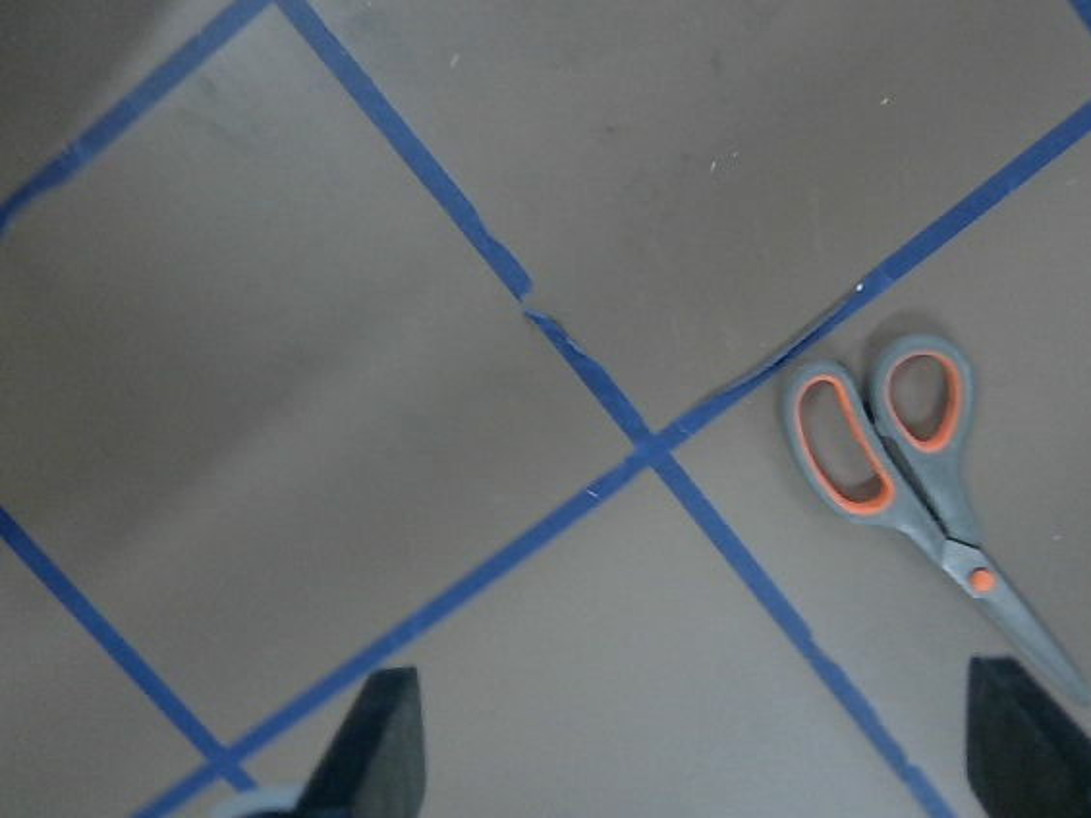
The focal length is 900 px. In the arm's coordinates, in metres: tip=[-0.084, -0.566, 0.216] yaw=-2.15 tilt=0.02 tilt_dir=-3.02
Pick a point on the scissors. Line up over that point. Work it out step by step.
Scissors: at (916, 498)
Where the gripper would land: (648, 436)
Offset right in the image ≈ 0.109 m
Offset up in the image ≈ -0.028 m
Image right, in the arm's axes = (cos(yaw), sin(yaw)) = (cos(-2.15), sin(-2.15)) = (-0.547, -0.837)
Image up, in the arm's axes = (-sin(yaw), cos(yaw)) = (0.837, -0.547)
Move = offset right · image right + offset up · image up = 0.109 · (-0.547, -0.837) + (-0.028) · (0.837, -0.547) = (-0.083, -0.076) m
Target = tip + move = (-0.084, -0.566) + (-0.083, -0.076) = (-0.167, -0.642) m
Length of the move = √((-0.083)² + (-0.076)²) = 0.113 m
Already lined up (within 0.02 m)? 0.113 ≥ 0.02, so no
